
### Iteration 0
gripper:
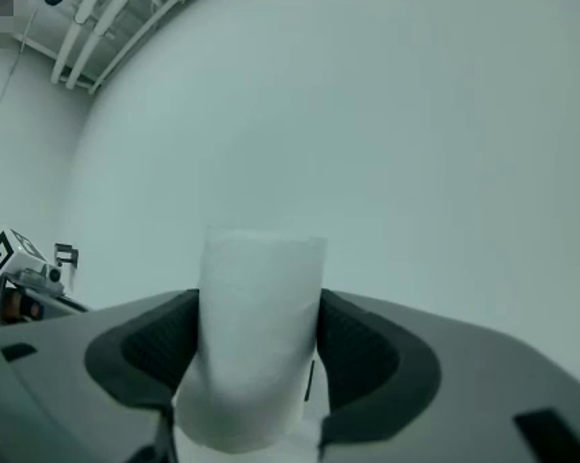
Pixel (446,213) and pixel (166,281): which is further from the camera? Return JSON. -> {"value": "pixel (166,281)"}
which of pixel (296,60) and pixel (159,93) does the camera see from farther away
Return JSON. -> {"value": "pixel (159,93)"}
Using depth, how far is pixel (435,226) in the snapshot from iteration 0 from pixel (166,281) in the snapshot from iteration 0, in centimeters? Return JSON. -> {"value_cm": 47.7}
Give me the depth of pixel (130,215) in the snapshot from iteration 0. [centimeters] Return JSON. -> {"value_cm": 49.1}

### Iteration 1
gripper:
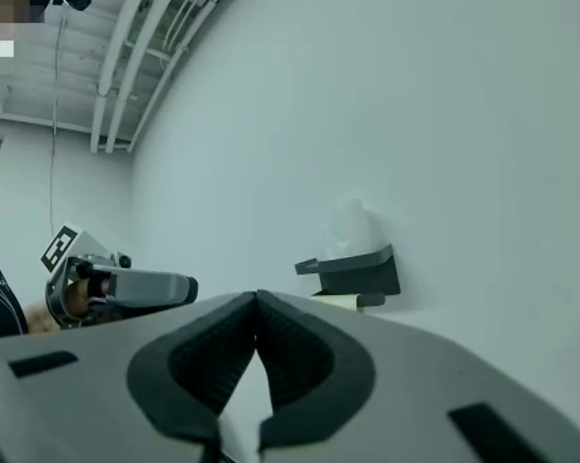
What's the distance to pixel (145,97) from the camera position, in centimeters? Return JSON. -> {"value_cm": 147.9}
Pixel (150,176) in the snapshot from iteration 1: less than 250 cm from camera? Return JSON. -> {"value": true}
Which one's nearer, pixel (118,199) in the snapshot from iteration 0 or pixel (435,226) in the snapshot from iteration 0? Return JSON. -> {"value": "pixel (435,226) in the snapshot from iteration 0"}
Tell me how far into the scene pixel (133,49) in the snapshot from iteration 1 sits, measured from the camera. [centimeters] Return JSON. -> {"value_cm": 75.3}
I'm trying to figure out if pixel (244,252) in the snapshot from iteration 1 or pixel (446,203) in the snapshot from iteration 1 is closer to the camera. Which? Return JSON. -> {"value": "pixel (446,203) in the snapshot from iteration 1"}
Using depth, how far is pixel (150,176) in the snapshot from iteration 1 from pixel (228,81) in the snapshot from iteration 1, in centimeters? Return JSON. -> {"value_cm": 112.6}
